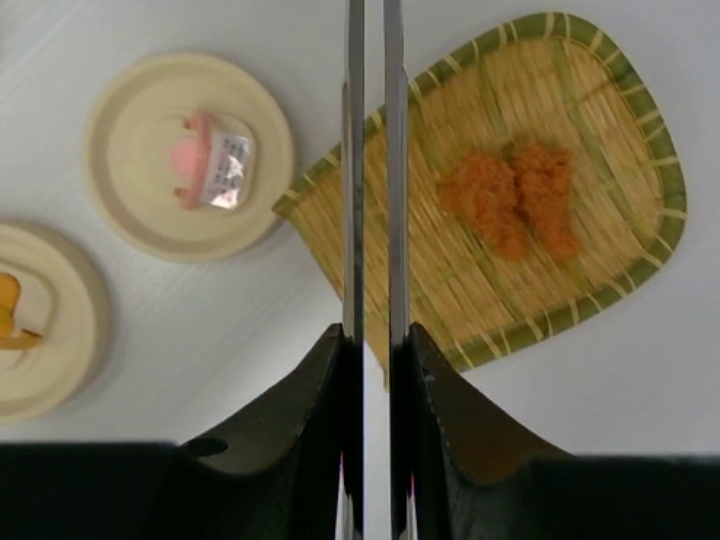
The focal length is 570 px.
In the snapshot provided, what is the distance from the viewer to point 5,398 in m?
0.34

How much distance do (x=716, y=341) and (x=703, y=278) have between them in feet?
0.14

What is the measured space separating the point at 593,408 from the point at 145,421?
0.28 metres

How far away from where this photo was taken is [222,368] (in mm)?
350

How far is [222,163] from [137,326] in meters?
0.11

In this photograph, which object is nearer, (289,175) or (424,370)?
(424,370)

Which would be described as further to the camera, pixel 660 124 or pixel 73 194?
pixel 73 194

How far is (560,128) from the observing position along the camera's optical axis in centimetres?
33.0

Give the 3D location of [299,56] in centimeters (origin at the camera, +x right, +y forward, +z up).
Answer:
(-3.5, 32.8, 12.4)

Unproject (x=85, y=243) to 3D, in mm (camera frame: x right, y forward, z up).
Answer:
(-158, 337, 15)

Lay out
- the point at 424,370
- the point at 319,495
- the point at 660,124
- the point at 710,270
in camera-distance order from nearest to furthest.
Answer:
the point at 319,495 < the point at 424,370 < the point at 660,124 < the point at 710,270

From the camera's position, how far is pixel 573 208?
0.34 m

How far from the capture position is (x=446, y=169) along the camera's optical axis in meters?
0.33

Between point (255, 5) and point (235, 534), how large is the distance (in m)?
0.33

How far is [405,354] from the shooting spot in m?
0.12

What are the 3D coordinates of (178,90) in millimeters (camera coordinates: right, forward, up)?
(-100, 317, 99)

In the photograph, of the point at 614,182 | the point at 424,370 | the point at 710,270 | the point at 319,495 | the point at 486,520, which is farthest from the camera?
the point at 710,270

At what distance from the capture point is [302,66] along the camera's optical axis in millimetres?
329

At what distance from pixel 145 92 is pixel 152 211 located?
65 mm

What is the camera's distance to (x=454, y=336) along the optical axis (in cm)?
32.7

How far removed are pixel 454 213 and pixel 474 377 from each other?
4.21 inches

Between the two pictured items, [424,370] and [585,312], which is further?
[585,312]

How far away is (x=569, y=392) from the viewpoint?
0.36 meters
